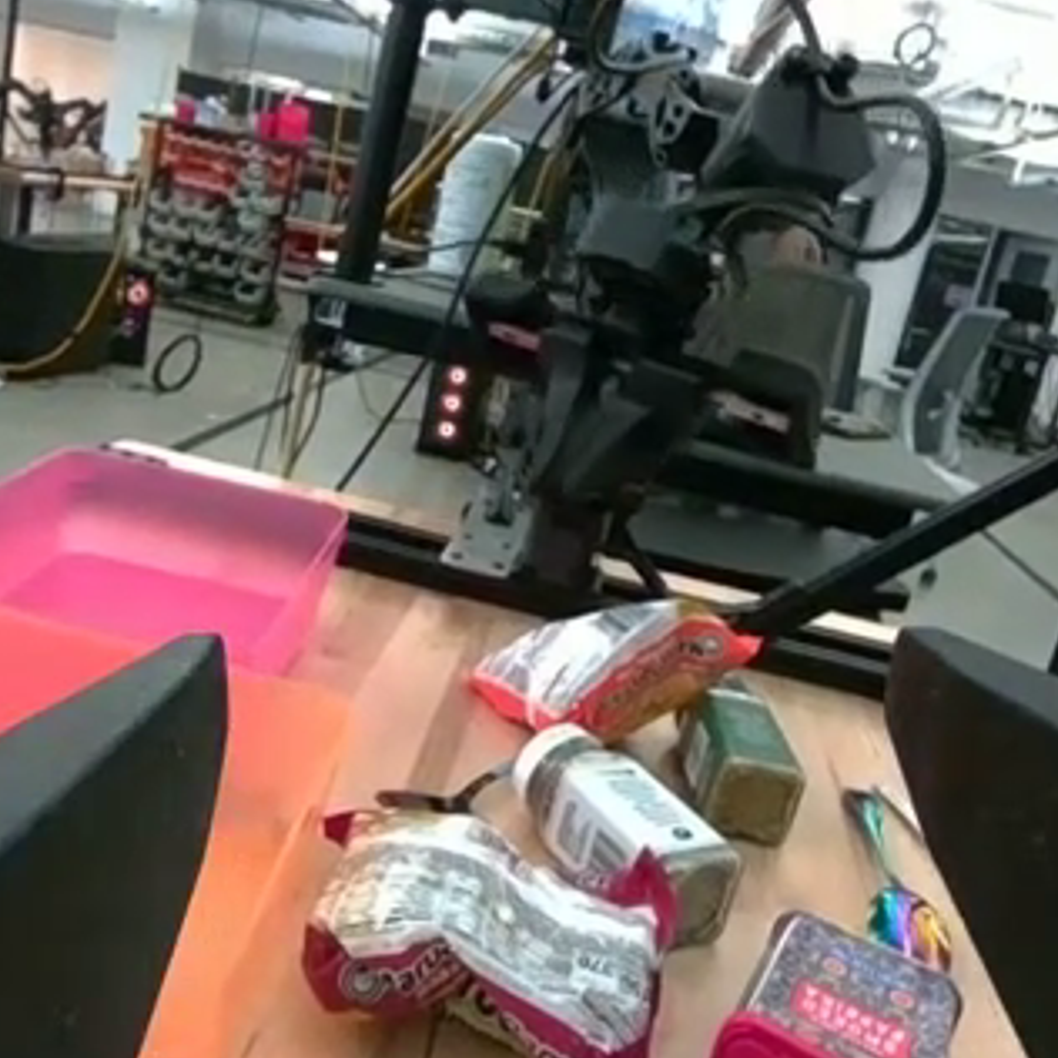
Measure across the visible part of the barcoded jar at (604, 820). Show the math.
Physical span ~ 11.1 cm
Opposite edges: (524, 754), (725, 921)
Apparent span = sqrt((725 - 524)**2 + (921 - 754)**2) = 261 px
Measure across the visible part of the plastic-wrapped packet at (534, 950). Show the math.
Physical span ~ 11.9 cm
Opposite edges: (319, 900), (658, 979)
Apparent span = sqrt((658 - 319)**2 + (979 - 900)**2) = 348 px
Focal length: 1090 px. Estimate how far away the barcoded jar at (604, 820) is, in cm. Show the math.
Depth = focal length * physical span / apparent span = 1090 * 11.1 / 261 = 46.4 cm
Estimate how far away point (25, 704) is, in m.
0.453
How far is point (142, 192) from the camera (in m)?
5.289
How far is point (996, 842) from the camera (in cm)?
8.9
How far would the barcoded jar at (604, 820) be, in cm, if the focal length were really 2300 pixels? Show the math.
Depth = focal length * physical span / apparent span = 2300 * 11.1 / 261 = 97.8 cm
